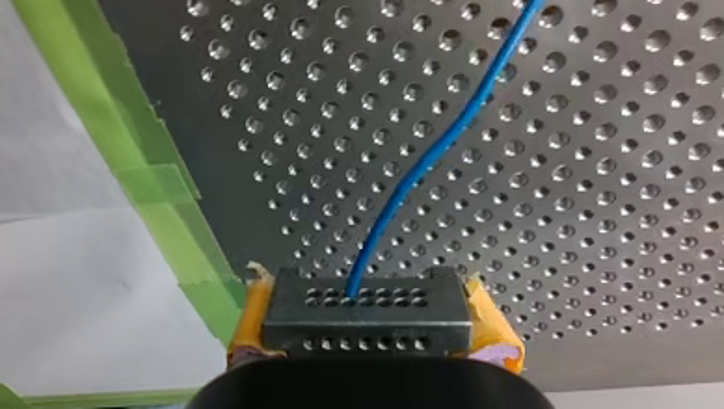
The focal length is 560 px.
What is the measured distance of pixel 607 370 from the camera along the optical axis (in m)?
0.383

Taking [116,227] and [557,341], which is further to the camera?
[557,341]

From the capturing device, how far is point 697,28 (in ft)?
0.746

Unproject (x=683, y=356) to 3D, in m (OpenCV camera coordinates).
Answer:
(0.208, 0.098, 0.363)

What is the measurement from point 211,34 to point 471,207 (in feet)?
0.508

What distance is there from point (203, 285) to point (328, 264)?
0.292 ft

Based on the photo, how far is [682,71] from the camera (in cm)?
24.0

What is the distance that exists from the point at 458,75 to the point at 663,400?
0.971 feet

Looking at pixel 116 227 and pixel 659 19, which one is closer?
pixel 659 19

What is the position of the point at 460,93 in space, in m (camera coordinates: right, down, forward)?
(0.045, -0.050, 0.256)

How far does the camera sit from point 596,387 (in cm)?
39.9

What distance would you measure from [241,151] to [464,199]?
12.1 cm

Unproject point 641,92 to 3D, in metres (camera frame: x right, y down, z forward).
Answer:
(0.121, -0.049, 0.248)

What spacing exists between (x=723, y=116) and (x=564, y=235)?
0.093 m

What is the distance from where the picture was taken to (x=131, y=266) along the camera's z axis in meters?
0.362

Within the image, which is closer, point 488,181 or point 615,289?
point 488,181

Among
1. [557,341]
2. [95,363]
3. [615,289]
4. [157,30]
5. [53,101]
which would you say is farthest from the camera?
[95,363]

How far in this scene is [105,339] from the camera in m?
0.427

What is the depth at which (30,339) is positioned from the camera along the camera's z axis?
444mm

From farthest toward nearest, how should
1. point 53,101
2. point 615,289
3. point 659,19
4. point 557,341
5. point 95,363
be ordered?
point 95,363 > point 557,341 > point 615,289 > point 53,101 > point 659,19

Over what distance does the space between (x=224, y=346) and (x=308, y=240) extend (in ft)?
0.446

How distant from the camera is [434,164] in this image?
28.7cm

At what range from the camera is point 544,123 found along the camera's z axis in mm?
263
